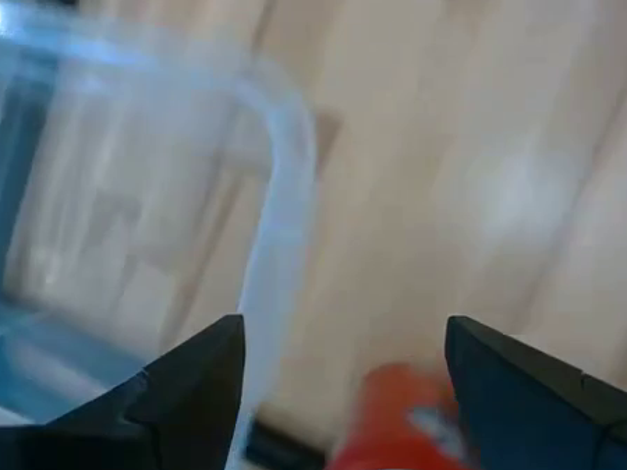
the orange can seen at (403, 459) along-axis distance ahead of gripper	3.9 cm.
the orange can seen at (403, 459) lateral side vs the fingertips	Right.
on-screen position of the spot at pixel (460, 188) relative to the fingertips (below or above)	Above.
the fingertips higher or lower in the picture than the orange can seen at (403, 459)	Higher.
